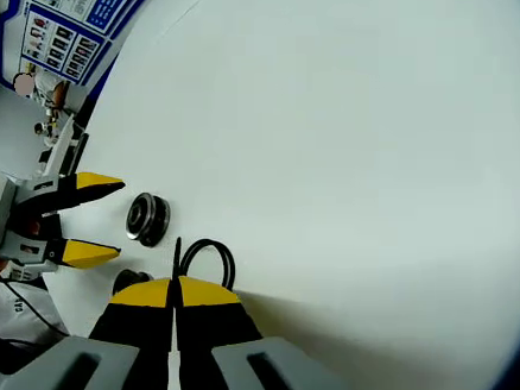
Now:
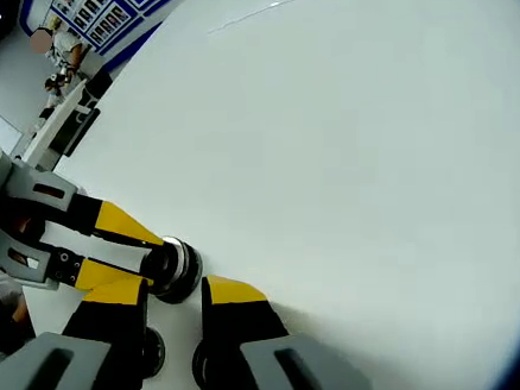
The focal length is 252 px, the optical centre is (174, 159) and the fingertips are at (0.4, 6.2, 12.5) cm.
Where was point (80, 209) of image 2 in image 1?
[64, 183]
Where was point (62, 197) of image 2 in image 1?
[52, 184]
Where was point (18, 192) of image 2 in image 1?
[23, 197]
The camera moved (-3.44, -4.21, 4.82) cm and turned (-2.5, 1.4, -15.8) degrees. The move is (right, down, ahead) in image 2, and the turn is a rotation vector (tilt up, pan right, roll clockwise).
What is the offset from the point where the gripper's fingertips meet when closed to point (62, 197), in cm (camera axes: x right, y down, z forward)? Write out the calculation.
Same point in image 1: (52, 184)
Lens distortion: too large to triangulate
Depth ≈ 16.2 cm
Right of the camera ≈ -7.8 cm
Down from the camera ≈ 2.7 cm
From the fingertips = (right, down, depth) - fingertips = (-7.8, 2.7, 16.2) - (0.4, 6.2, 12.5) = (-8.2, -3.5, 3.7) cm
Between the fingers? no
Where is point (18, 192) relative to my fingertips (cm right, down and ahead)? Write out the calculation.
Same point in image 1: (23, 197)
Lens distortion: too large to triangulate
Depth ≈ 15.5 cm
Right of the camera ≈ -11.2 cm
Down from the camera ≈ 2.3 cm
From the fingertips = (right, down, depth) - fingertips = (-11.2, 2.3, 15.5) - (0.4, 6.2, 12.5) = (-11.6, -3.9, 3.0) cm
Between the fingers? no
